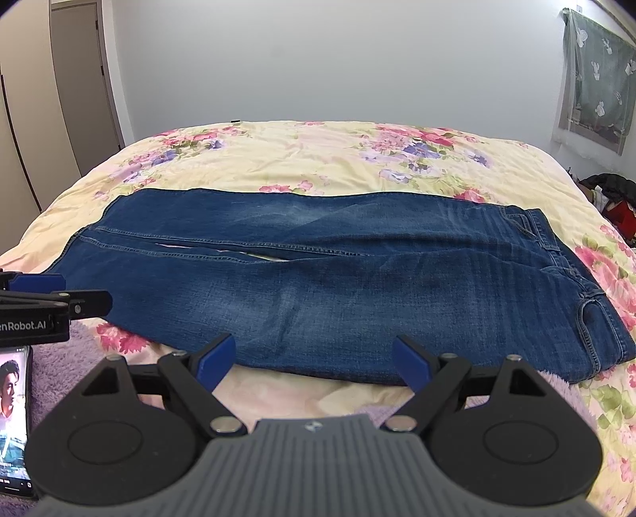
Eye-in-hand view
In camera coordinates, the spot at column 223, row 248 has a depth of 47.2 cm.
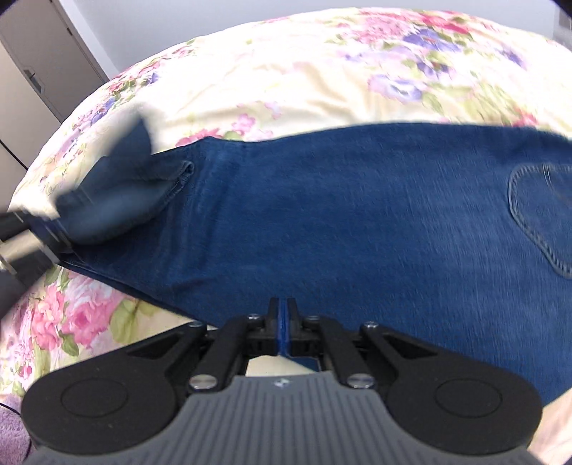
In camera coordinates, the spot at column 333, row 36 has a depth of 39.9 cm.
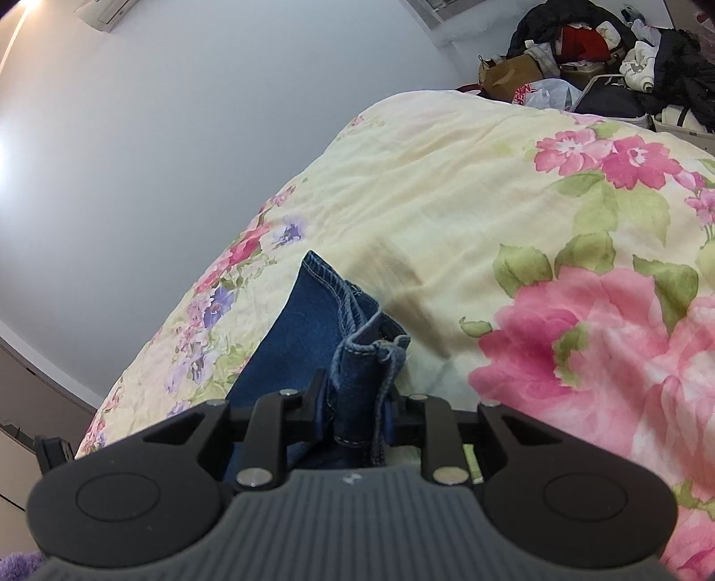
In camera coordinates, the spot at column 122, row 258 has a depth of 177.2 cm.
